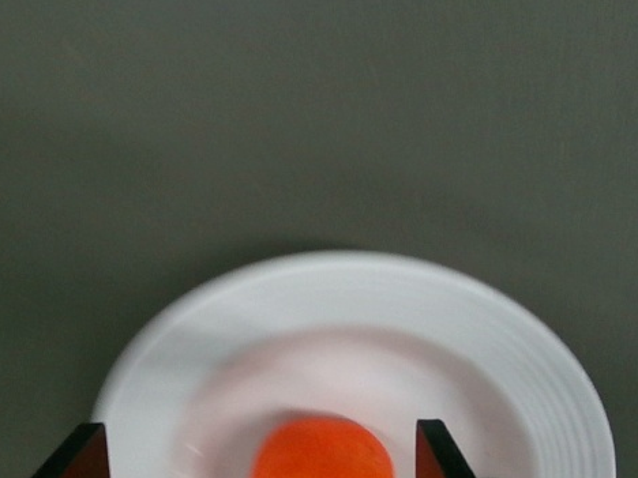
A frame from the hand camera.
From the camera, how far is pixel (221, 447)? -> Roughly 0.236 m.
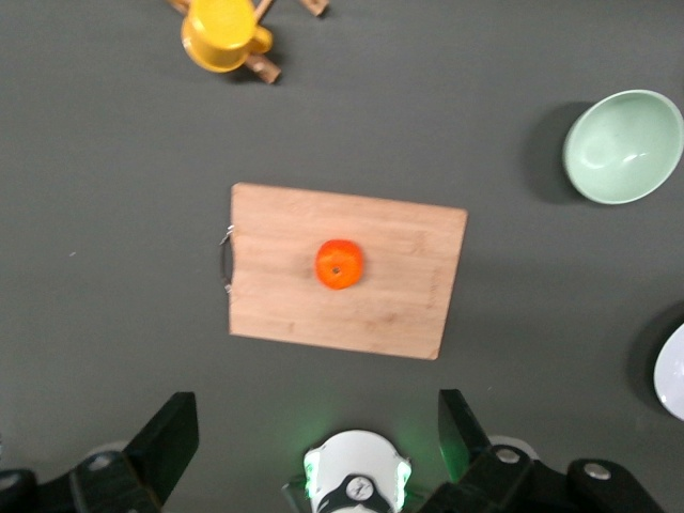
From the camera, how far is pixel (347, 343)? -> Roughly 0.652 m.
